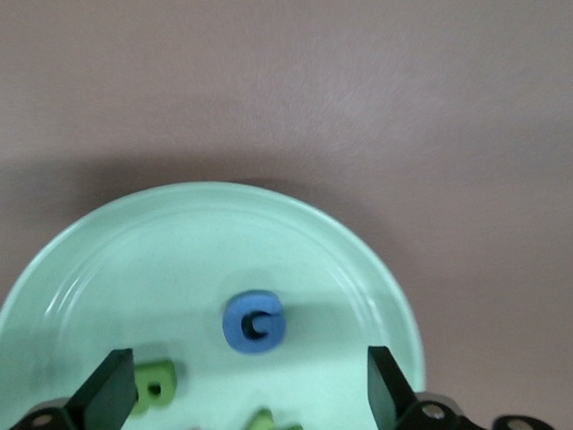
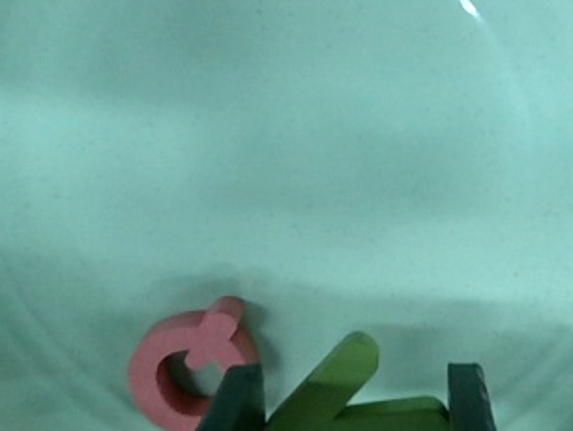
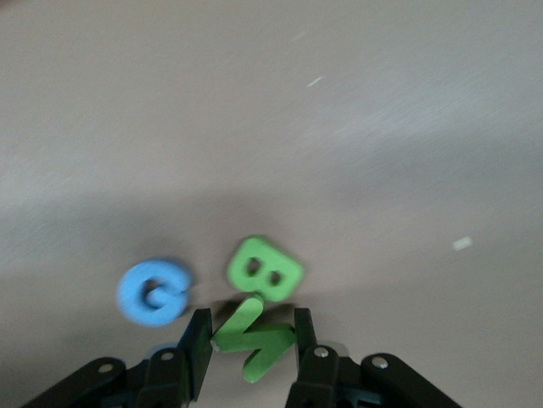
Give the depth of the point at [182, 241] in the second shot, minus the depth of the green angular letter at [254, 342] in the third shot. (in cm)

3.6 centimeters

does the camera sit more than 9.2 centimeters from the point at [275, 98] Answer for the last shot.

yep

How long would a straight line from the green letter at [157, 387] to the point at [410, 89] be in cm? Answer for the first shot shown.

19.5 centimeters

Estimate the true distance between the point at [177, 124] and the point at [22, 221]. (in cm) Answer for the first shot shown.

8.8 centimeters

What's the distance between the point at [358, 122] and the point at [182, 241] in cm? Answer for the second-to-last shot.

5.4 centimeters

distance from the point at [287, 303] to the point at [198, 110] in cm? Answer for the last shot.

10.3 centimeters

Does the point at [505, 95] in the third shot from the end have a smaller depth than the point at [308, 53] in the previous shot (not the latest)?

nope

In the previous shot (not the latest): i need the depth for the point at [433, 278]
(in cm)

17.8 centimeters

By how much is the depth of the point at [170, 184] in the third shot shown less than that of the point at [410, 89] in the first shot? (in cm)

3.3 centimeters

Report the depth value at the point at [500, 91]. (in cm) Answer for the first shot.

19.4 centimeters

